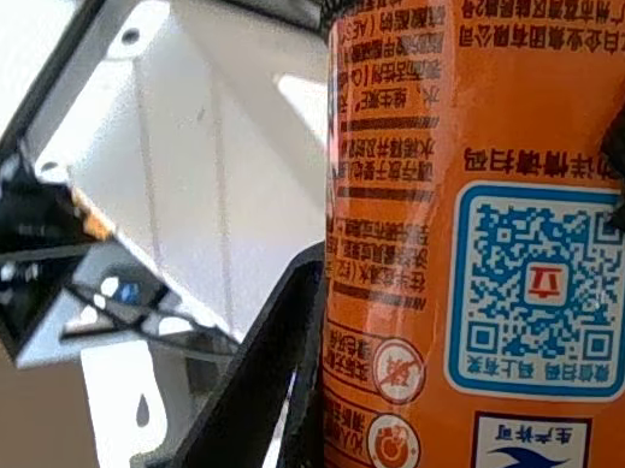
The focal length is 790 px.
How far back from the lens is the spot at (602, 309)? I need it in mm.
82 mm
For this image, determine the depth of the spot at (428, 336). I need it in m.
0.087 m
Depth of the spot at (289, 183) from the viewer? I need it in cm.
39.5 cm
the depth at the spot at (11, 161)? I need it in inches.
17.9 in
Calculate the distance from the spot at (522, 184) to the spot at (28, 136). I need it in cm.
40.7 cm
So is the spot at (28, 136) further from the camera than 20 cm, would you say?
yes
